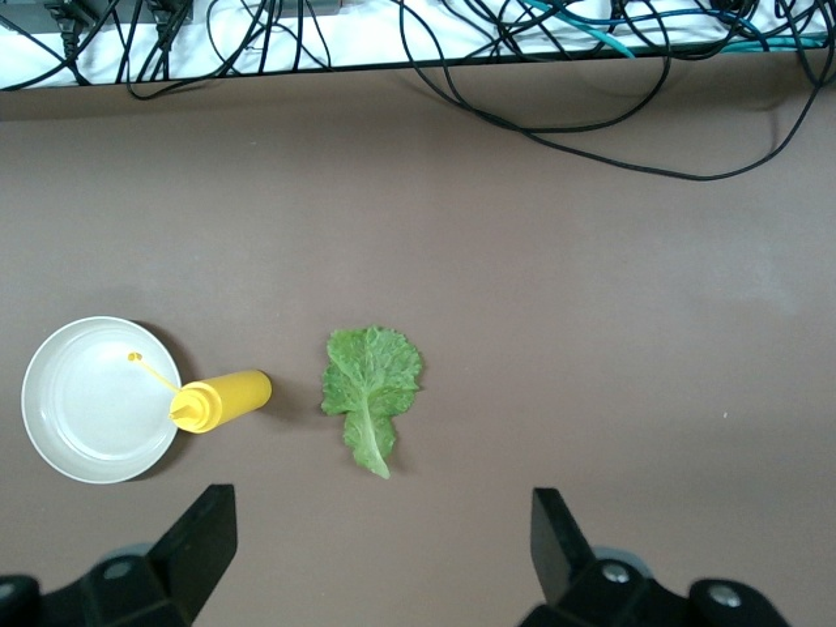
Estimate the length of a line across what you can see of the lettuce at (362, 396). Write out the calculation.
True size ≈ 14.1 cm
Edges: (346, 445), (385, 328)
Size in the image = √((385 − 346)² + (445 − 328)²) = 123 px
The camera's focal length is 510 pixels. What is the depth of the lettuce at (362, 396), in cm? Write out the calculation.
Depth = focal length × true size ÷ size in the image = 510 × 14.1 ÷ 123 = 58.5 cm
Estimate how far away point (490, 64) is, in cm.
59.8
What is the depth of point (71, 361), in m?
0.612
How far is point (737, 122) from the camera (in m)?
0.575
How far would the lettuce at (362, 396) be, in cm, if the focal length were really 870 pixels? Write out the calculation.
Depth = focal length × true size ÷ size in the image = 870 × 14.1 ÷ 123 = 99.7 cm
